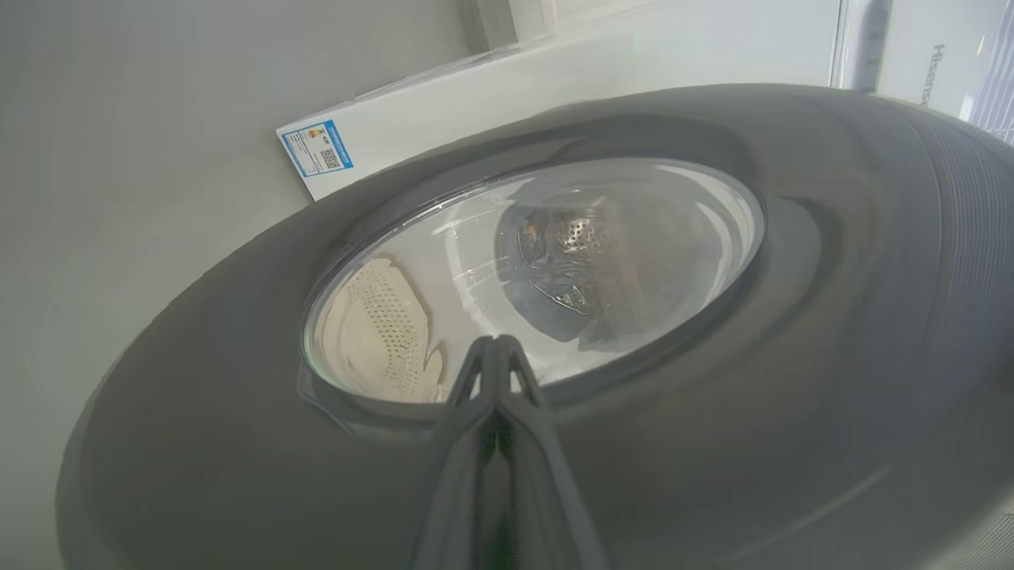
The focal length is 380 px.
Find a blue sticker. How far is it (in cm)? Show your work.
Position in the image: (314, 148)
Edges: (309, 126), (322, 173)
Size in the image = √((322 − 309)² + (173 − 126)²) = 49 px
True size ≈ 6.9 cm
Distance from the camera = focal length × true size / size in the image = 380 × 6.9 / 49 = 53.5 cm
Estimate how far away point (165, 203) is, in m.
0.459
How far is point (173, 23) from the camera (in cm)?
47.0
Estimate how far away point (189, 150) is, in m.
0.487
